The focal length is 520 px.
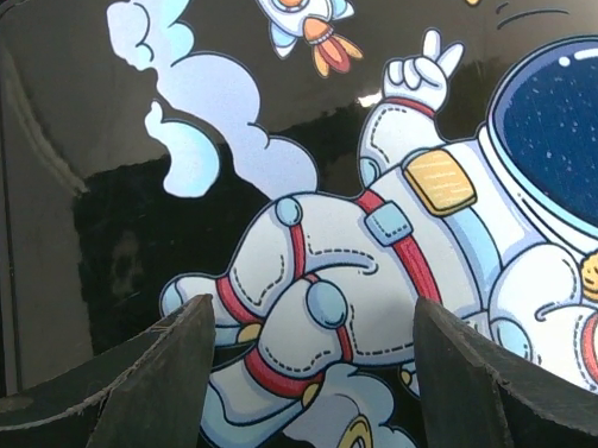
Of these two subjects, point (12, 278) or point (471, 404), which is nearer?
point (471, 404)

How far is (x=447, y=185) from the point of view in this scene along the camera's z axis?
158 millimetres

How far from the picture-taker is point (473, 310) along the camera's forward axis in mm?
148

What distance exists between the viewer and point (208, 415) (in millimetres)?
143

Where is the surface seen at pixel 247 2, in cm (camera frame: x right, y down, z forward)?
(-1.7, -7.5, 17.9)

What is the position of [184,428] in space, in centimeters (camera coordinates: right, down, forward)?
(-2.6, 4.6, 11.5)

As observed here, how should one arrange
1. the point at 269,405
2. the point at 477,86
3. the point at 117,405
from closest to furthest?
the point at 117,405 → the point at 269,405 → the point at 477,86

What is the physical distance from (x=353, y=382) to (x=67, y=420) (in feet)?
0.305

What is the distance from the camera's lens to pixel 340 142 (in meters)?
0.164

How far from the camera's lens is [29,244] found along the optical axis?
0.524 ft

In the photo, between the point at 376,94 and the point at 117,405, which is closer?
the point at 117,405

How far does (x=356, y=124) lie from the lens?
0.166m

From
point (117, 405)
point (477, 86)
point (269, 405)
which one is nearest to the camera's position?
point (117, 405)

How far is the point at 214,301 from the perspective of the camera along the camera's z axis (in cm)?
15.2

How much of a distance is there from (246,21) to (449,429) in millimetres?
142

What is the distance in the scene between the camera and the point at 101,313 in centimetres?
15.3

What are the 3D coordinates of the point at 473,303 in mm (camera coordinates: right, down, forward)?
(52, 23, 148)

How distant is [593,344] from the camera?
0.143m

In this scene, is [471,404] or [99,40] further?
[99,40]

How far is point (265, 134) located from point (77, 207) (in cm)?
6.3

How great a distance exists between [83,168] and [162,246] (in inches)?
1.46

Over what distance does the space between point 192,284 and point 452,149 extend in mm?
91
